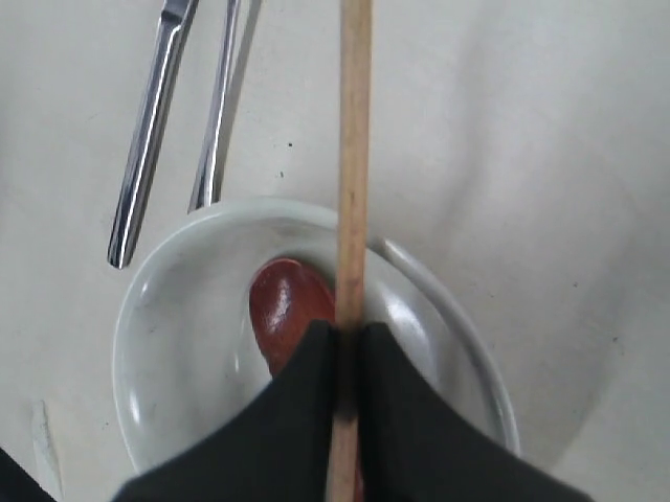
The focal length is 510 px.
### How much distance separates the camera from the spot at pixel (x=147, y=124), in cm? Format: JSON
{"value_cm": 21.7}

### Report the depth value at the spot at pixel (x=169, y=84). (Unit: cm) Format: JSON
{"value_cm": 21.0}

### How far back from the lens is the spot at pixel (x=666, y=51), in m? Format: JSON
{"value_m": 0.137}

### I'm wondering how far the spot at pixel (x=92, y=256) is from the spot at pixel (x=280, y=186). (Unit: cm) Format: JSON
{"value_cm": 11.1}

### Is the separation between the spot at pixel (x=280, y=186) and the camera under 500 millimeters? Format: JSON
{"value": true}

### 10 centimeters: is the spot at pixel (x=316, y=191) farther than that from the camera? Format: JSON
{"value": true}

